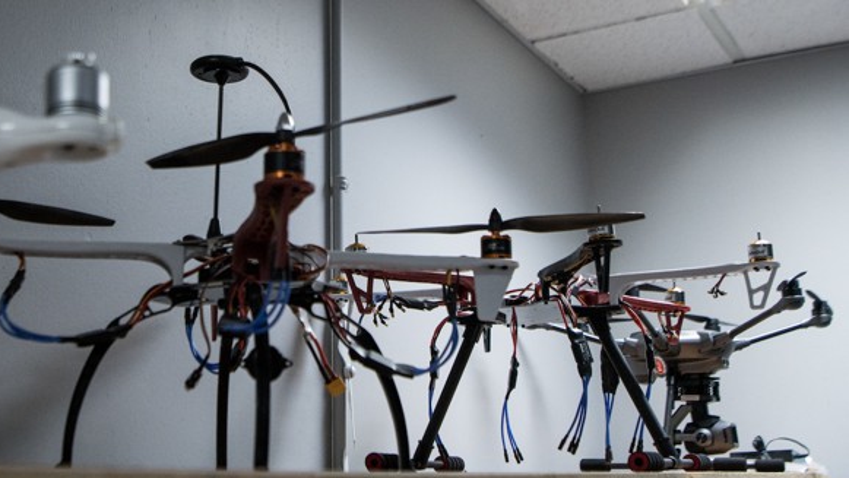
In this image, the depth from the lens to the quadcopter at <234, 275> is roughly 89.4 cm.
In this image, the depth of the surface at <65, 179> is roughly 112.1 cm.
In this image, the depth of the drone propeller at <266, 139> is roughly 86.1 cm.
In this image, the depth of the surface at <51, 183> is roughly 110.9 cm.
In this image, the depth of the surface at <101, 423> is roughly 112.6 cm.
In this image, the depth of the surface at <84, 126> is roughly 65.6 cm.
